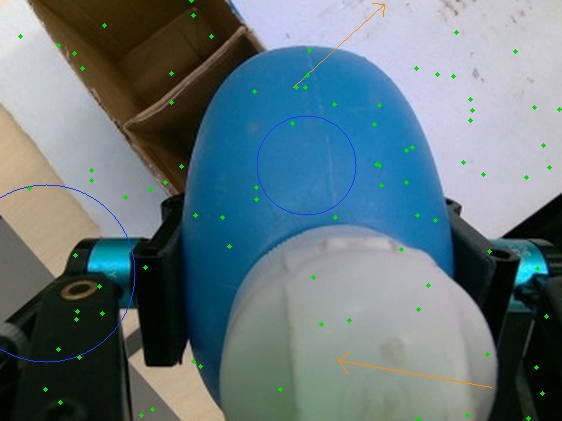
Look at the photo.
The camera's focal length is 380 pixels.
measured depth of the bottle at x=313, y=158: 8.0 cm
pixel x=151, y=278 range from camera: 8.0 cm
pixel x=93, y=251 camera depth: 8.6 cm
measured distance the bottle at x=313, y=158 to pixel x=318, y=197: 0.9 cm
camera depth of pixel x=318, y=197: 7.8 cm
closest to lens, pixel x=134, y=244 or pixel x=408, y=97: pixel x=134, y=244
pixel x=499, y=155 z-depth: 41.5 cm
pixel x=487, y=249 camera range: 8.3 cm
